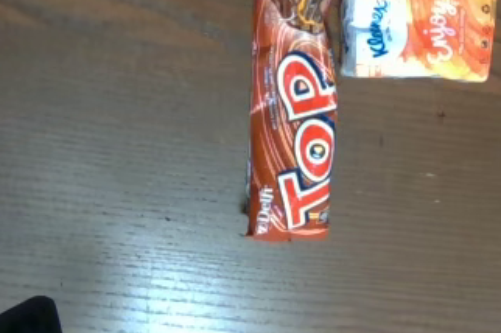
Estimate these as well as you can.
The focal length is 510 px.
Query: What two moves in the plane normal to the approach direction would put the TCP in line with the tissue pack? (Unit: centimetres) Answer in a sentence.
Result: Before approaching the tissue pack, the arm must first move 5.8 cm right and 1.9 cm up.
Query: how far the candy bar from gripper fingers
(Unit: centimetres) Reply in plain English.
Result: Straight-line range from the fingertips to the candy bar: 16.4 cm.
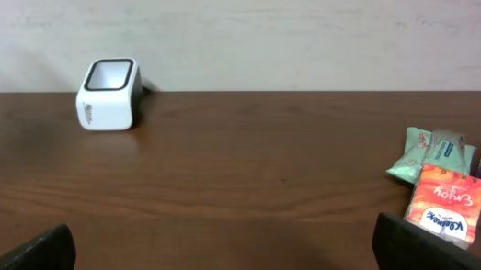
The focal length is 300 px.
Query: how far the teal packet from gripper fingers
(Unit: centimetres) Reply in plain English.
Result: Straight-line range from the fingertips to the teal packet: 35.3 cm.
